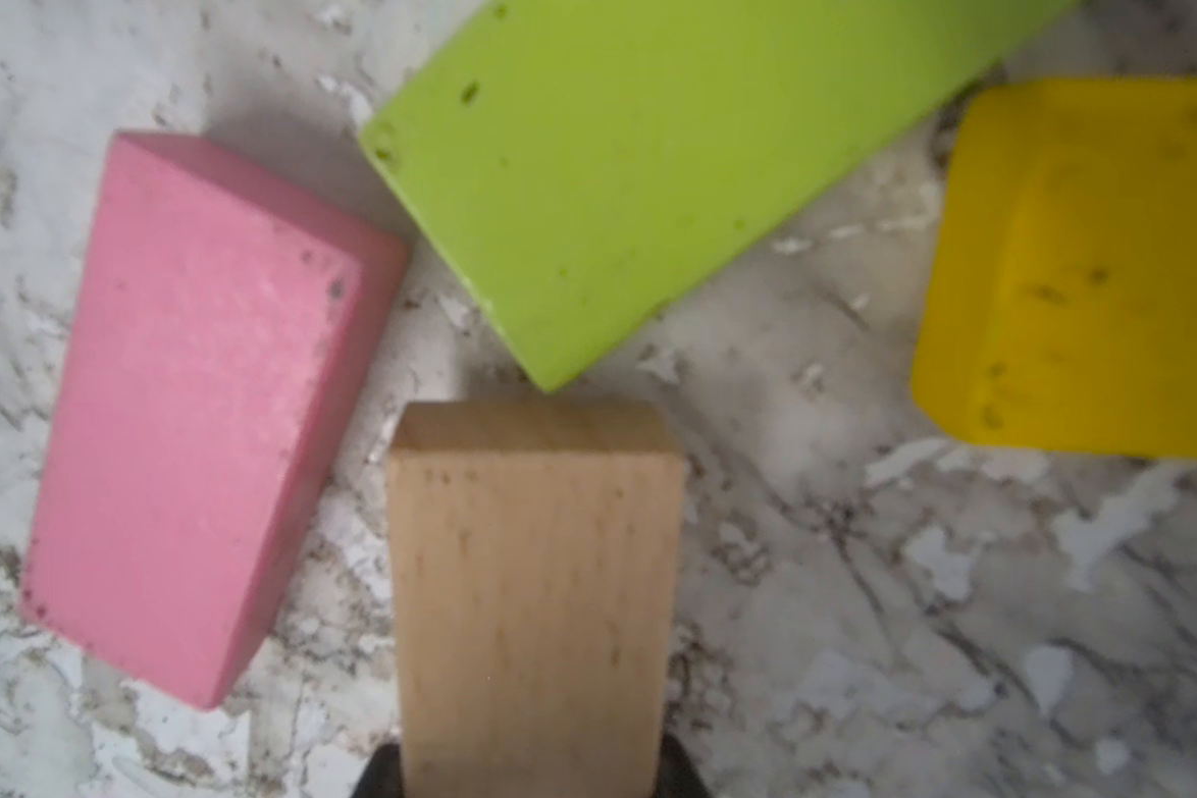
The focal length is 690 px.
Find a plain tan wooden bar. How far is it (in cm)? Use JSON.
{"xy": [501, 715], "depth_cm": 7.4}
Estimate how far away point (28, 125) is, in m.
0.08
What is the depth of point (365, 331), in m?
0.08
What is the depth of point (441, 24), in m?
0.07
